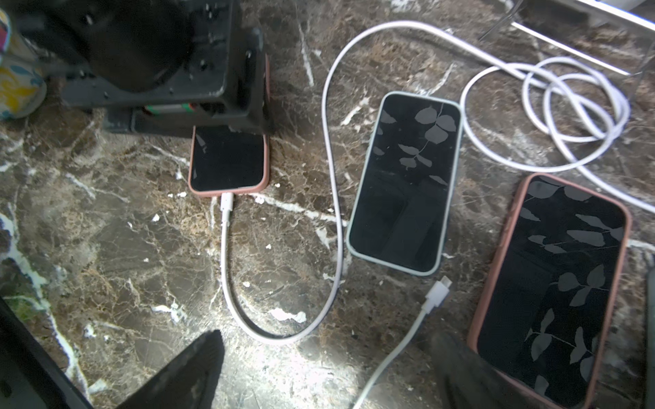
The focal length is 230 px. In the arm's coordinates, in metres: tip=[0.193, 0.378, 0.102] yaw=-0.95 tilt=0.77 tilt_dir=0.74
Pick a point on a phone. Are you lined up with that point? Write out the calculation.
Phone: pixel (396, 226)
Spot straight below the gripper: (338, 314)
Error right in the picture ≈ 0.048 m
Error up in the picture ≈ 0.063 m
Picture right, in the arm's axes = (cos(yaw), sin(yaw)) = (cos(-0.95), sin(-0.95)) = (0.582, -0.813)
Picture up, in the arm's axes = (-sin(yaw), cos(yaw)) = (0.813, 0.582)
Move = error right × picture right + error up × picture up = 0.048 × (0.582, -0.813) + 0.063 × (0.813, 0.582) = (0.079, -0.002) m
New position = tip + move = (0.193, 0.378) + (0.079, -0.002) = (0.272, 0.376) m
Length of the move = √(0.079² + (-0.002)²) = 0.079 m
Lined up (within 0.02 m)? 0.079 ≥ 0.02, so no
